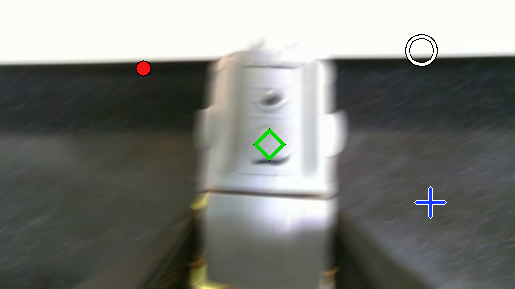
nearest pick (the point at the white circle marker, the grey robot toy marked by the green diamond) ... grey robot toy marked by the green diamond
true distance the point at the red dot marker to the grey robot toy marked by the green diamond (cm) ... 23.3
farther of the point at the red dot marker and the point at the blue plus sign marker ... point at the red dot marker
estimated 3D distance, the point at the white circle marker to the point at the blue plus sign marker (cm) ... 13.1
